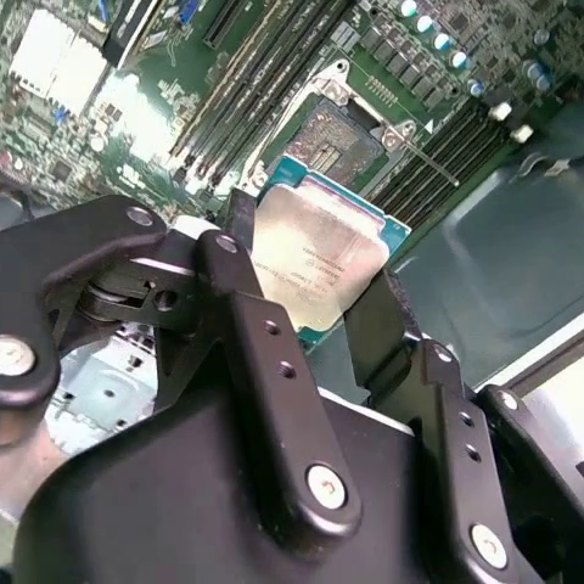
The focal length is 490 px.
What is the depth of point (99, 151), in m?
0.310
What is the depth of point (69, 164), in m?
0.317
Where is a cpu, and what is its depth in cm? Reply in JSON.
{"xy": [321, 250], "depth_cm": 14.6}
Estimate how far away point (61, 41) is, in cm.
27.0
